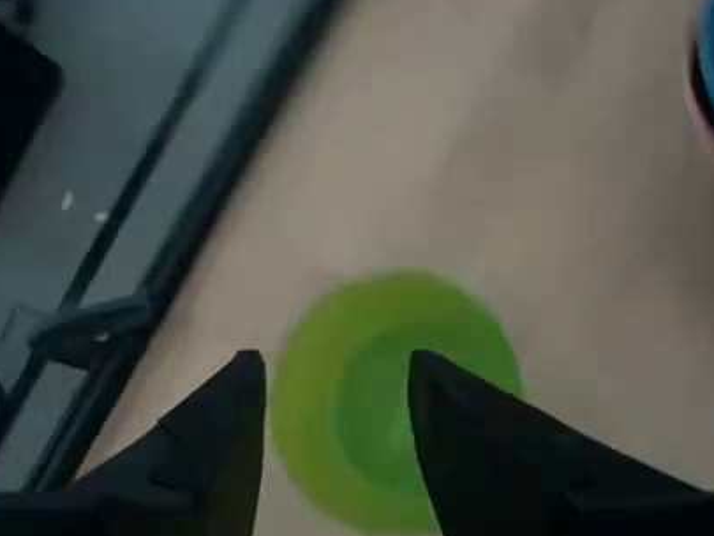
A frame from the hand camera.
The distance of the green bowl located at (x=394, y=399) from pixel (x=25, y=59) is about 1836 mm.
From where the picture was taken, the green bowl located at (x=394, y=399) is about 291 mm away.
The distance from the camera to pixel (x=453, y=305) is 306 mm.
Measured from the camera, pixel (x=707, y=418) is 255 mm away.
